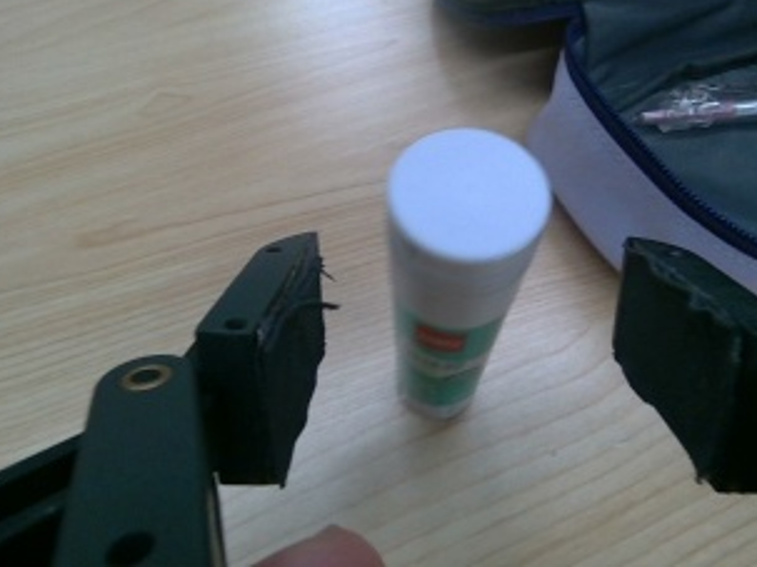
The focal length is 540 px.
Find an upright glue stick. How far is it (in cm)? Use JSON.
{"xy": [463, 268], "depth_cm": 8.5}
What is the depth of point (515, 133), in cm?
21.6
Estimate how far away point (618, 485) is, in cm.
15.2
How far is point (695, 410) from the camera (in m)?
0.08
